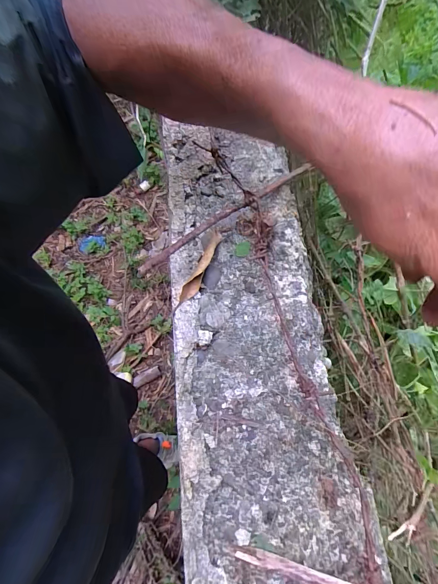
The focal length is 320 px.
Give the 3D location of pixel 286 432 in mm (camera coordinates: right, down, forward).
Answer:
(57, 118, 271)

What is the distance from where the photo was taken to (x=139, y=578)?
106.2 cm

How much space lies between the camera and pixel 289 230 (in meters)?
0.340

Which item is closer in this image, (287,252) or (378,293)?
(287,252)

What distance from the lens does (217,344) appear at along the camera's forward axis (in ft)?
0.980

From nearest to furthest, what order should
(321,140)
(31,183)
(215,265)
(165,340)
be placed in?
(321,140) < (31,183) < (215,265) < (165,340)

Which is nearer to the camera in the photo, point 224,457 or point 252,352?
point 224,457

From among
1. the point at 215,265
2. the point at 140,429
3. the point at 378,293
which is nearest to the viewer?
the point at 215,265

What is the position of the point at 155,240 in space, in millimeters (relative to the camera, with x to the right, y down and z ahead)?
(-328, -270, 1671)

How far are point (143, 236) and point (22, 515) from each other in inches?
59.60

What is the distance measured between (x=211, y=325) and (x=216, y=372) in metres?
0.043

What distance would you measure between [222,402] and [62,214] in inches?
8.55

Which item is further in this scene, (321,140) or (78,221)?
(78,221)

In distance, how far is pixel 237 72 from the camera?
0.159m

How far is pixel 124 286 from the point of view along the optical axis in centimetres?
155.5

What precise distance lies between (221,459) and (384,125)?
255 millimetres

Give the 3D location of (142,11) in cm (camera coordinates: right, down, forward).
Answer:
(-4.6, -16.8, 19.2)

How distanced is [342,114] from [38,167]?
8.81 inches

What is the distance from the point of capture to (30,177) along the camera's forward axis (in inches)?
9.70

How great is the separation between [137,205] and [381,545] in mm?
1727

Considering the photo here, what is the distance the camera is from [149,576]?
1.066 m

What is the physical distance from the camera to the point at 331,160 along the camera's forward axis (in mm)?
139

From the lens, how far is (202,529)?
0.248 metres
